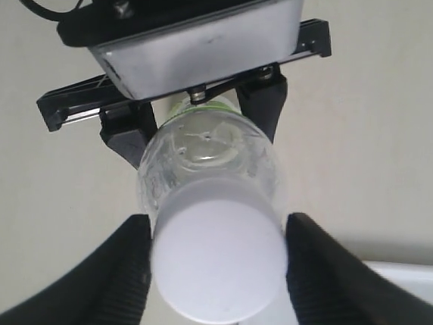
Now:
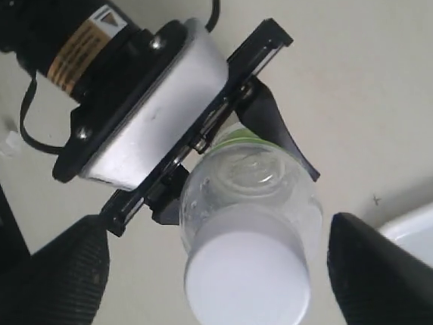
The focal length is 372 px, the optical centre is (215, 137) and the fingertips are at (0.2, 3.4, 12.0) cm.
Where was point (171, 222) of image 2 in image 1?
[116, 149]
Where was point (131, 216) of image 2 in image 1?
[74, 118]
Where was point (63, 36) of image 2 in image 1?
out of view
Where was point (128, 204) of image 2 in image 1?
[79, 106]
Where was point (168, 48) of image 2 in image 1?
out of view
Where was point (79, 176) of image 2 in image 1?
[91, 50]
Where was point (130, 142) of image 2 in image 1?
[170, 51]
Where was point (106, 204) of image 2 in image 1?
[57, 91]
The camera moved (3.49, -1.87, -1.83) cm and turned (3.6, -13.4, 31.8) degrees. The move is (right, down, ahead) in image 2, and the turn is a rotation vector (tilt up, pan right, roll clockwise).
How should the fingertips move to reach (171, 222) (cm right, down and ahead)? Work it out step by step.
Same point in image 1: (116, 149)
Lens distortion: small
Without the rotation = (116, 149) rotated by (-3.6, 13.4, -31.8) degrees = (227, 197)
Shift in x = 227 - 171 = 56 px
Pixels from centre = 227 - 215 = 12 px
Depth = (focal length · move right - pixels from centre · move ahead) / shift = (372 · 3.49 - 12 · (-1.83)) / 56 = (1298.28 - (-21.96)) / 56 = 1320.24 / 56 = 23.6 cm
Right of the camera = (x - centre x) · depth / focal length = (171 - 215) · 23.6 / 372 = -2.8 cm
Down from the camera = (y - centre y) · depth / focal length = (222 - 137) · 23.6 / 372 = 5.4 cm
From the fingertips = (right, down, depth) - fingertips = (-2.8, 5.4, 23.6) - (0.2, 3.4, 12.0) = (-3.0, 2.0, 11.6) cm
Between the fingers? no
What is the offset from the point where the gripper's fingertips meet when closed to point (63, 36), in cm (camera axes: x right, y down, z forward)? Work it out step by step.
Same point in image 1: out of view, so can't triangulate
Depth ≈ 19.2 cm
Right of the camera = (x - centre x) · depth / focal length = (63 - 215) · 19.2 / 372 = -7.8 cm
Down from the camera = (y - centre y) · depth / focal length = (36 - 137) · 19.2 / 372 = -5.2 cm
From the fingertips = (right, down, depth) - fingertips = (-7.8, -5.2, 19.2) - (0.2, 3.4, 12.0) = (-8.0, -8.6, 7.2) cm
Between the fingers? no
